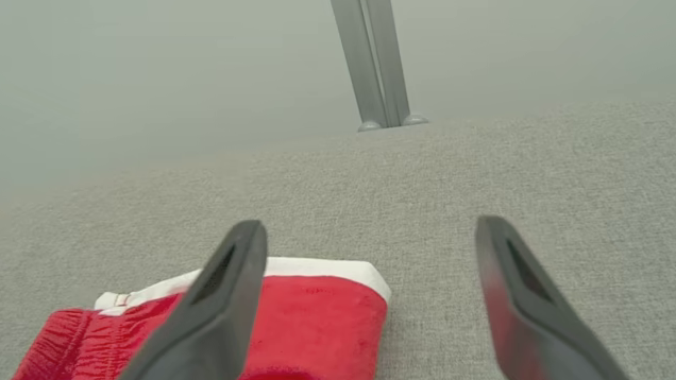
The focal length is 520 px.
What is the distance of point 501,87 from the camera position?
722 mm

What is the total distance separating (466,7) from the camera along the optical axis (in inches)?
26.43

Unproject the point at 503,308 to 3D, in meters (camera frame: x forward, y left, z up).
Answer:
(0.087, -0.028, -0.020)

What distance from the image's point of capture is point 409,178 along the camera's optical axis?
371 millimetres

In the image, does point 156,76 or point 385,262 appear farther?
point 156,76

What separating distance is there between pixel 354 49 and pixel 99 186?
0.39m

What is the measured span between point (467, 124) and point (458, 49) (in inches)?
11.77

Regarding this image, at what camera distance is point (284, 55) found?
0.75 metres

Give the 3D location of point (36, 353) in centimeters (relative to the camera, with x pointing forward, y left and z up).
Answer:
(23.4, 13.5, -7.4)

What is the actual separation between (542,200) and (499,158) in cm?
6.3

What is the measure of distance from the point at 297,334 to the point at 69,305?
0.20 meters

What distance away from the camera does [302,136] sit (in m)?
0.82

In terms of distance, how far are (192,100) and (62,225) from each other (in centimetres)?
41.8

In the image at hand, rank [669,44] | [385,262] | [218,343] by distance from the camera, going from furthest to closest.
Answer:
[669,44]
[385,262]
[218,343]

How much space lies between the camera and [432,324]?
0.25 metres

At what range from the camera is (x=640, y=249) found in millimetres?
263

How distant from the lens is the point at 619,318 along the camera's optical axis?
0.761ft

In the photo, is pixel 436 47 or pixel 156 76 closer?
pixel 436 47

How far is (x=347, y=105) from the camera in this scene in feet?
2.56

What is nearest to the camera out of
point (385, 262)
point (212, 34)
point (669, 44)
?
point (385, 262)

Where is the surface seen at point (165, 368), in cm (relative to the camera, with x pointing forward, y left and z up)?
(7.2, 2.4, -2.5)

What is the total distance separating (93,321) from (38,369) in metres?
0.03

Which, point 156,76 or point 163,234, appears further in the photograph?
point 156,76
